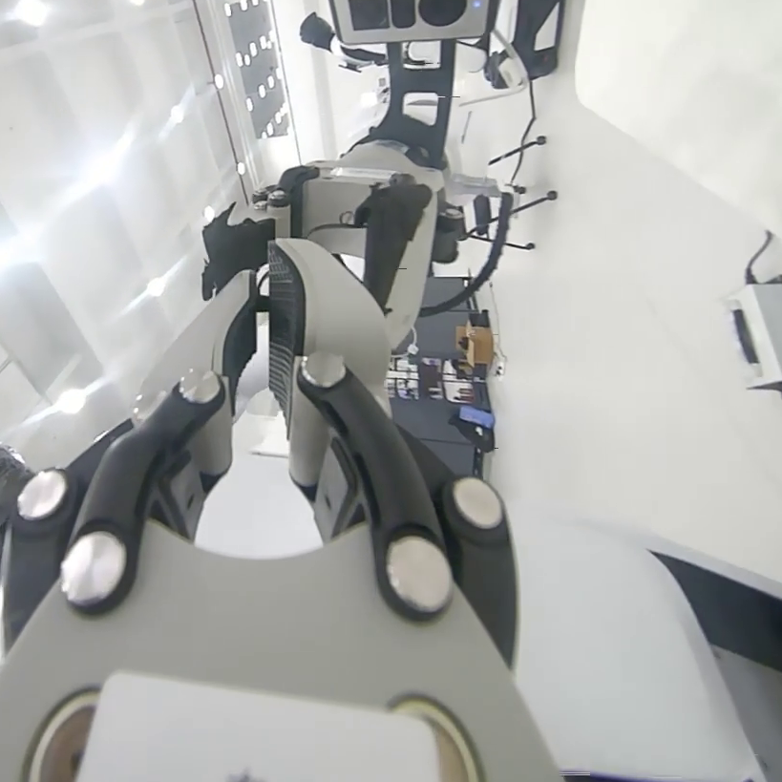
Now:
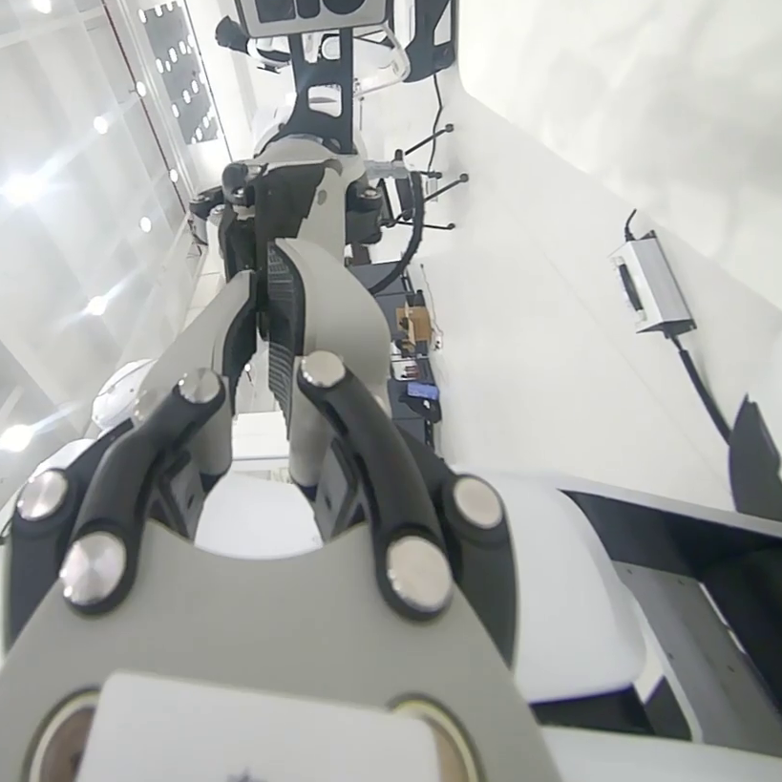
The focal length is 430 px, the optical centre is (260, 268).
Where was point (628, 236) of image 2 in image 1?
[750, 278]
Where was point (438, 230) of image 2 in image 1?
[515, 249]
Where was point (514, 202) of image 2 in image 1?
[608, 227]
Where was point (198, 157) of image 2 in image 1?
[266, 151]
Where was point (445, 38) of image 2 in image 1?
[548, 43]
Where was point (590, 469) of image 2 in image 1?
[671, 528]
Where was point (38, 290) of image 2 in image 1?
[104, 266]
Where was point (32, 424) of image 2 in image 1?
[86, 390]
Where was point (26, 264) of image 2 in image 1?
[96, 241]
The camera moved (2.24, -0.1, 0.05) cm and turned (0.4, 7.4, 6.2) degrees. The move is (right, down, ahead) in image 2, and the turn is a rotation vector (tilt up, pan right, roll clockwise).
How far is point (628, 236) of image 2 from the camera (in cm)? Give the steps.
Same point in image 1: (750, 278)
Lens distortion: small
Corrected for the turn = (750, 278) rotated by (-0.4, -7.4, -6.2) degrees = (637, 236)
Parallax in x = 637 - 628 = 9 px, too small to triangulate
Depth: about 127.3 cm
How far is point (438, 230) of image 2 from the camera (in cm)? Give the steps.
Same point in image 1: (515, 249)
Lens distortion: small
Corrected for the turn = (515, 249) rotated by (-0.4, -7.4, -6.2) degrees = (442, 230)
Parallax in x = 442 - 438 = 4 px, too small to triangulate
Depth: about 354.8 cm
